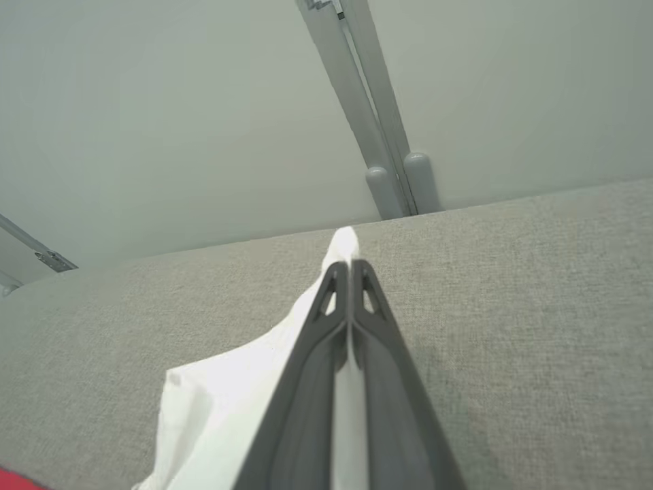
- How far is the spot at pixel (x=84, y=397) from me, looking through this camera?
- Approximately 24.3 centimetres
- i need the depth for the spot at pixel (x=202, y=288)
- Approximately 28.2 centimetres
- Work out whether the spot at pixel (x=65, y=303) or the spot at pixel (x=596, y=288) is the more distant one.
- The spot at pixel (x=65, y=303)
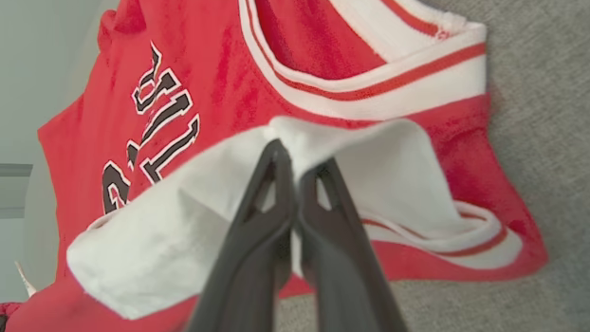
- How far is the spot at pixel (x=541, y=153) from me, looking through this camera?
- Approximately 11.2 centimetres
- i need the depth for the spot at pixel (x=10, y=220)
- Approximately 106.7 centimetres
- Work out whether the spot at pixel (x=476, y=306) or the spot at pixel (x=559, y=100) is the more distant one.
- The spot at pixel (x=476, y=306)
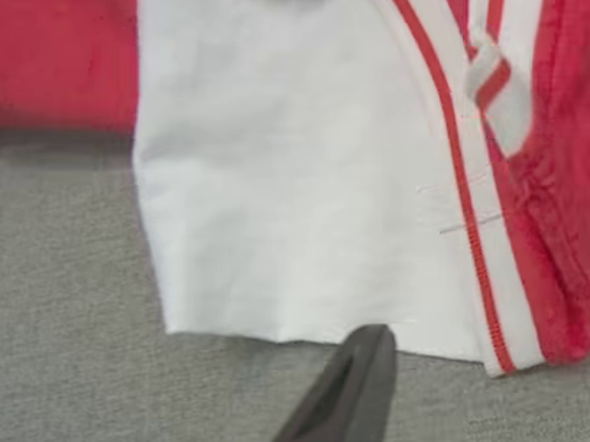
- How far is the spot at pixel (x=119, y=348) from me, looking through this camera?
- Approximately 21.8 centimetres
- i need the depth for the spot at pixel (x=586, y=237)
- Approximately 15.0 centimetres
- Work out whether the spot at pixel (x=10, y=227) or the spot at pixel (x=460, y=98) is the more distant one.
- The spot at pixel (x=10, y=227)
